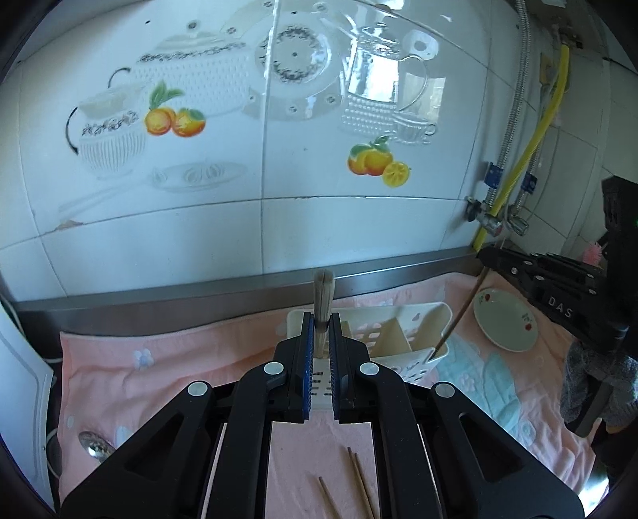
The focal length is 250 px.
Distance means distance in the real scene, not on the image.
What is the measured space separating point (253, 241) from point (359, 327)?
16.3 cm

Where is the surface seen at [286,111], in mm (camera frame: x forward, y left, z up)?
(217, 36, 148)

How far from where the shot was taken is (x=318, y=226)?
1.037 feet

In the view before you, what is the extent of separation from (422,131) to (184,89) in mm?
290

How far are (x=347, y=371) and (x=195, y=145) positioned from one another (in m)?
0.24

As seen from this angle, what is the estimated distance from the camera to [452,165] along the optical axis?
0.33 m

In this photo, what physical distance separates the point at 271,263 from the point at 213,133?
7.11 inches

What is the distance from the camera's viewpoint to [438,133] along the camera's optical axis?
0.947ft

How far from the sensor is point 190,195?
23.1 centimetres

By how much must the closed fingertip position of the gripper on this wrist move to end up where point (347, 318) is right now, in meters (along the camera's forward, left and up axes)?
(0.135, -0.029, -0.032)

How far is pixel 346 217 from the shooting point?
1.061ft

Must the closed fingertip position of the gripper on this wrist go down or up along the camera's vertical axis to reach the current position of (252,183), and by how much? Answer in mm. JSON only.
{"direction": "up", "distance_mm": 115}

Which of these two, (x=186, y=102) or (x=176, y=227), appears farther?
(x=176, y=227)

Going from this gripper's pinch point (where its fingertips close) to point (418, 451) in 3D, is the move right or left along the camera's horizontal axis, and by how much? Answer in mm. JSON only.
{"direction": "right", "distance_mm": 22}

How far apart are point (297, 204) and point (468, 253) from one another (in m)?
0.38

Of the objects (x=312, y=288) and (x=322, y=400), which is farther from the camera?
(x=312, y=288)

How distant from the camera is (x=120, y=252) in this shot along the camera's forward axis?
22.8 cm

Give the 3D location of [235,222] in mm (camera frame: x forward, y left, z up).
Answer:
(271, 101, 41)

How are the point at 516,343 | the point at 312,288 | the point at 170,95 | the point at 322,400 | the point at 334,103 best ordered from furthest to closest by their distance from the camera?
1. the point at 516,343
2. the point at 312,288
3. the point at 322,400
4. the point at 334,103
5. the point at 170,95

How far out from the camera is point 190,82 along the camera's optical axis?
162 millimetres

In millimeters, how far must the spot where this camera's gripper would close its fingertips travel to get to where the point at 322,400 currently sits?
191

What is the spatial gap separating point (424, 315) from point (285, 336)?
0.20 metres

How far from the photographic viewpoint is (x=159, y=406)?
0.23 metres

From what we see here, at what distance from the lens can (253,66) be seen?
176 mm

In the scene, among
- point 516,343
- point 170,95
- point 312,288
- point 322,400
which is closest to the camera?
point 170,95

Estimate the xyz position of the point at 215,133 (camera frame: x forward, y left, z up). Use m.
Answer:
(0.204, 0.105, 0.123)

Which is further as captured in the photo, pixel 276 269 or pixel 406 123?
pixel 276 269
